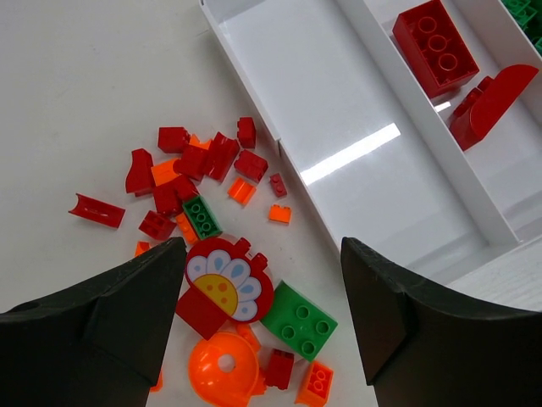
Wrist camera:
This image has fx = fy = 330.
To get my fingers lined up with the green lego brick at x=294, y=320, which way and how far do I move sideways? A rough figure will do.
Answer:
right: 2 centimeters
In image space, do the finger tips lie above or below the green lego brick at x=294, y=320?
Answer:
above
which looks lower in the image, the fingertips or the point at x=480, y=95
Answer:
the fingertips
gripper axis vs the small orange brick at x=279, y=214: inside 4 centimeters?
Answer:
no
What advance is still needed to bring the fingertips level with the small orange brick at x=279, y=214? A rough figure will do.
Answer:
approx. 7 centimeters
